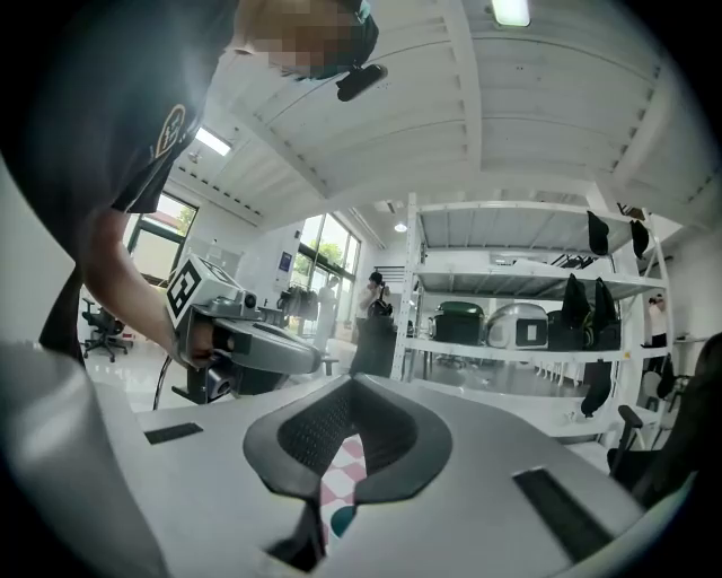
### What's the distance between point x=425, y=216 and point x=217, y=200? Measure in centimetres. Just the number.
332.0

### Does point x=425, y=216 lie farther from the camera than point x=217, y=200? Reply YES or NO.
NO

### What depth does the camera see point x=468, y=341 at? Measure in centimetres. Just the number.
87.1

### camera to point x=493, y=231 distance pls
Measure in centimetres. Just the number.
109.7

